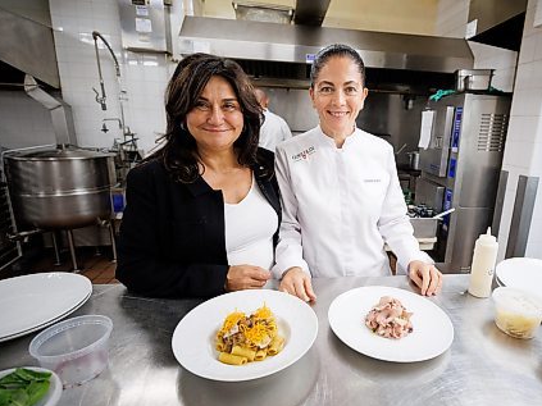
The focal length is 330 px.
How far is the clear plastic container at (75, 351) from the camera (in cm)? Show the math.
Edges: (28, 351), (108, 351)
Actual span ≈ 18.0 cm
Apparent span = 108 − 28 = 80 px
Depth = focal length × actual span ÷ apparent span = 330 × 18.0 ÷ 80 = 74.2 cm
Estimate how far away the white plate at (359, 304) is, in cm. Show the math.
Edges: (327, 314), (454, 335)
Actual span ≈ 33.6 cm
Apparent span = √((454 − 327)² + (335 − 314)²) = 129 px
Depth = focal length × actual span ÷ apparent span = 330 × 33.6 ÷ 129 = 86.0 cm
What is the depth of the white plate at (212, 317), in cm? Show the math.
Edges: (171, 346), (319, 325)
Actual span ≈ 36.7 cm
Apparent span = √((319 − 171)² + (346 − 325)²) = 149 px
Depth = focal length × actual span ÷ apparent span = 330 × 36.7 ÷ 149 = 81.3 cm
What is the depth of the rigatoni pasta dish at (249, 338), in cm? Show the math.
Edges: (215, 346), (282, 331)
Actual span ≈ 15.9 cm
Apparent span = √((282 − 215)² + (346 − 331)²) = 69 px
Depth = focal length × actual span ÷ apparent span = 330 × 15.9 ÷ 69 = 76.0 cm
